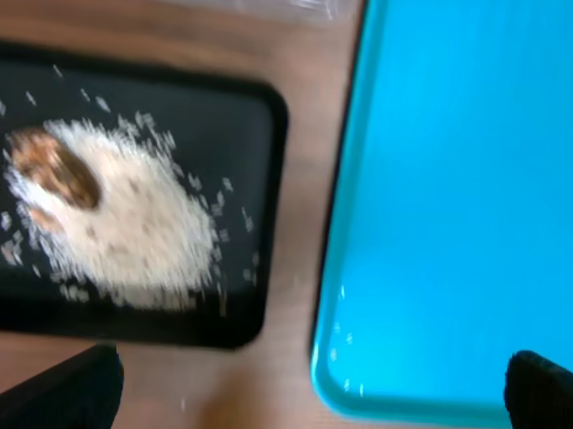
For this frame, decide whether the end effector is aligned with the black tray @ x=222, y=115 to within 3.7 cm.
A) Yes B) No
B)
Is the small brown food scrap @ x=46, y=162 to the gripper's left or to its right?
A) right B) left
B)
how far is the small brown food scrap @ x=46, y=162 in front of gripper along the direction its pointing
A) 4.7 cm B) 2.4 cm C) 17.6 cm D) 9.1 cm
C)
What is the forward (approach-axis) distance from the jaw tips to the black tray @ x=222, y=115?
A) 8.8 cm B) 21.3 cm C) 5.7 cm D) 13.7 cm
B)
